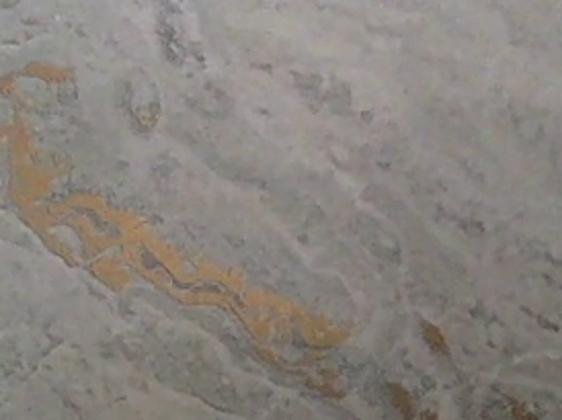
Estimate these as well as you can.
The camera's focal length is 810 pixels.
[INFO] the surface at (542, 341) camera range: 9.5 cm
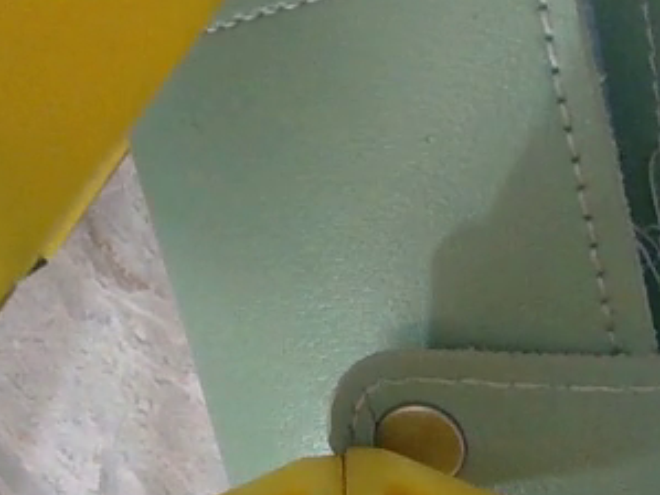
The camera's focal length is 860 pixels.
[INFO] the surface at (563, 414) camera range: 8.9 cm
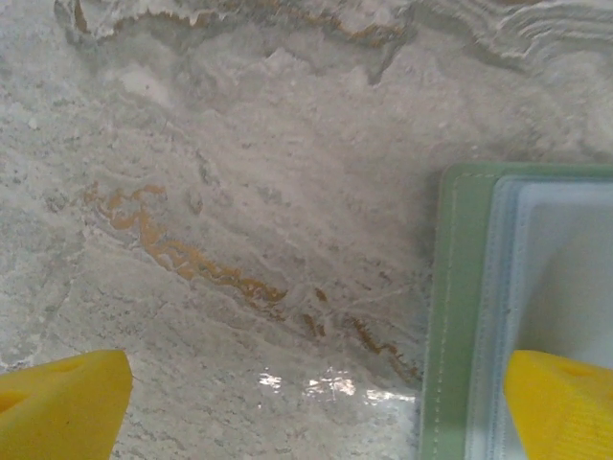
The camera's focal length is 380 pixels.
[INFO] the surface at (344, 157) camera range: 10.8 cm
